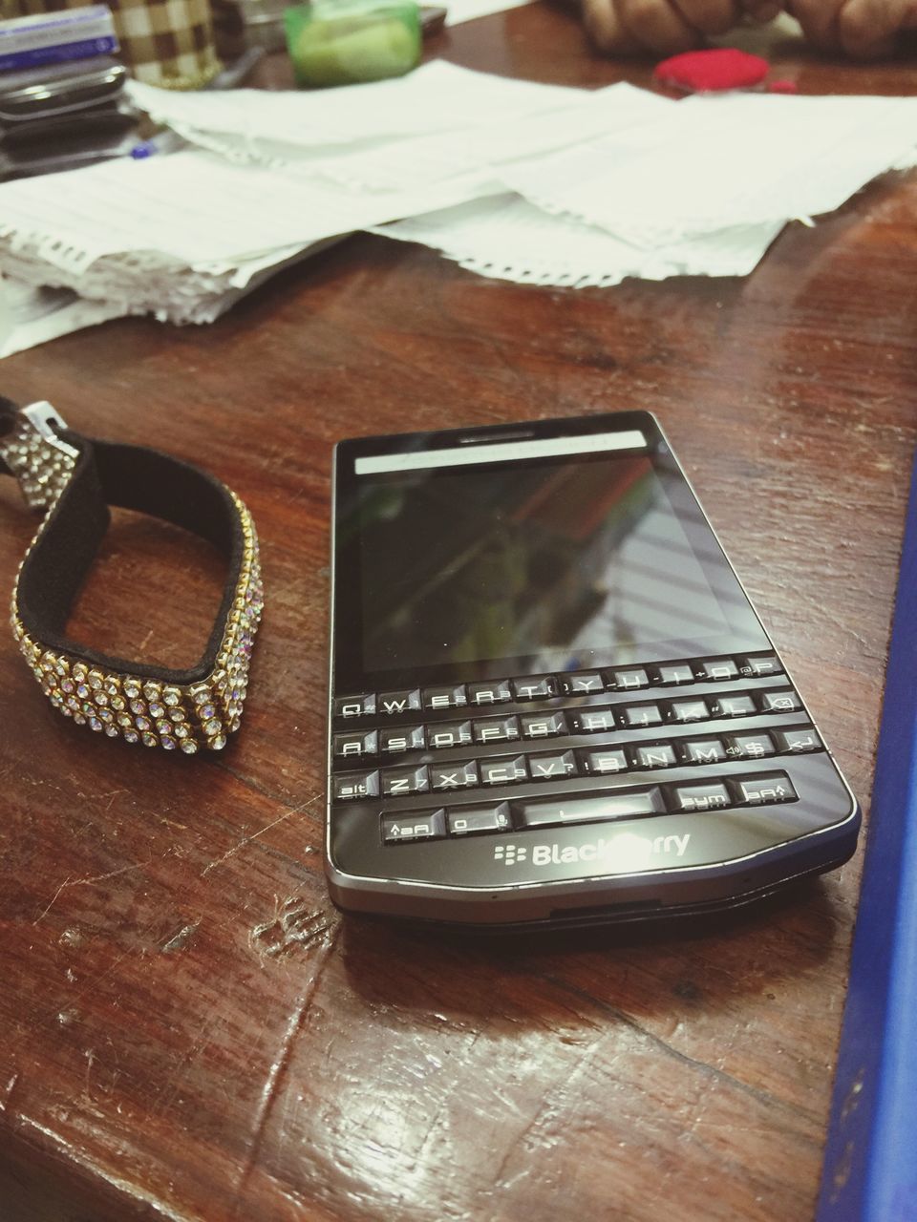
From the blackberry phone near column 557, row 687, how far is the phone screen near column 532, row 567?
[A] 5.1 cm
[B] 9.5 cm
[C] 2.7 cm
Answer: C
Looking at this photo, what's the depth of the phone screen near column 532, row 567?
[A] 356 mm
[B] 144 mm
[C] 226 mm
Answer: C
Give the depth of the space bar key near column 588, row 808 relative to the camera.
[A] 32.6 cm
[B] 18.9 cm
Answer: B
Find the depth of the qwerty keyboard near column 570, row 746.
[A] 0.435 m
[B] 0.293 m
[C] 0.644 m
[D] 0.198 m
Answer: D
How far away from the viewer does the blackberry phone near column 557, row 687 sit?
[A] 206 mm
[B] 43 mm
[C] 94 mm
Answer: A
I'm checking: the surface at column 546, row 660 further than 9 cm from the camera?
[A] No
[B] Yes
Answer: B
